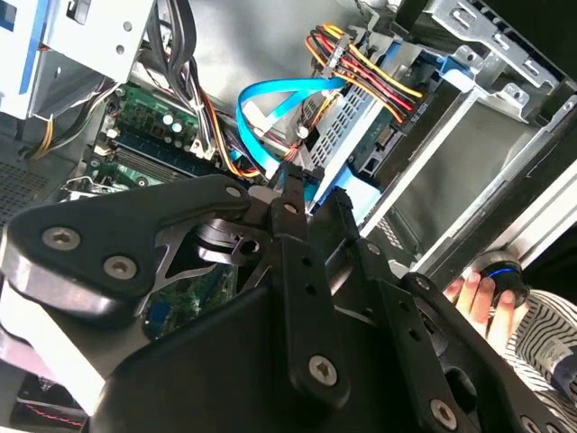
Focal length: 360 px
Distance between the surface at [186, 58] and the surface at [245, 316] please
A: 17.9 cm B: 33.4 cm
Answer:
A
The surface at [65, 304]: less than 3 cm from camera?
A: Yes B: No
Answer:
B
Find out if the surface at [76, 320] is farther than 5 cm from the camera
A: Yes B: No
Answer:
A
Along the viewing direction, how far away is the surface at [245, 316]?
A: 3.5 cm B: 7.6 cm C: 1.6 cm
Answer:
B
